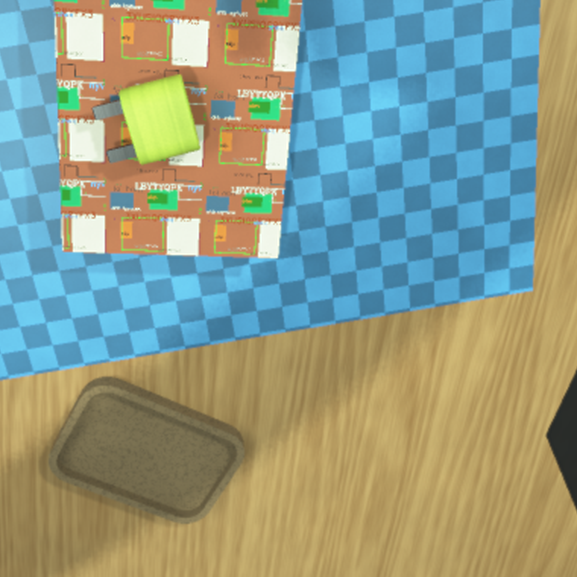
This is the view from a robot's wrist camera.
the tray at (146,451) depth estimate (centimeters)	45.3
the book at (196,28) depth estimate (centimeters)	32.3
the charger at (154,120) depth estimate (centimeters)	31.7
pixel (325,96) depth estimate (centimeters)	37.4
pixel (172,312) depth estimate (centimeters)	41.5
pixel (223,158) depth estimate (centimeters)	35.2
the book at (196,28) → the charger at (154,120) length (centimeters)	5.0
